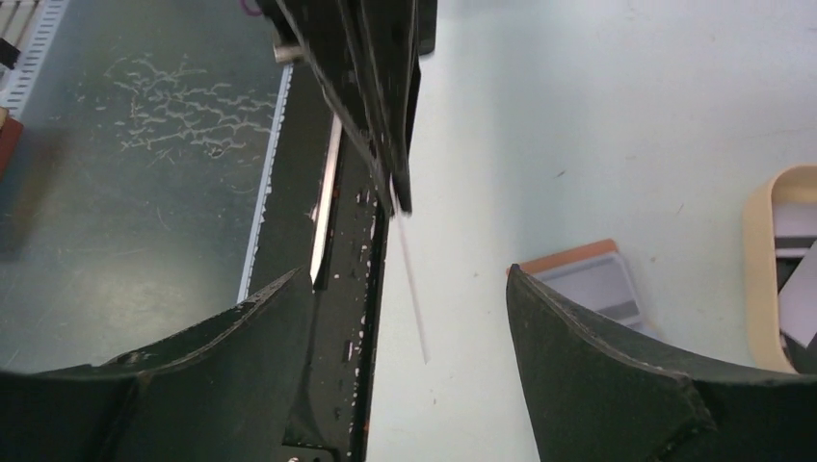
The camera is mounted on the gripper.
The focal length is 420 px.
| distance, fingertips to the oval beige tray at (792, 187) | 40 cm |
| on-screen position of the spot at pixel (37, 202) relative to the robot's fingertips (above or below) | above |
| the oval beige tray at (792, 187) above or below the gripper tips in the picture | above |
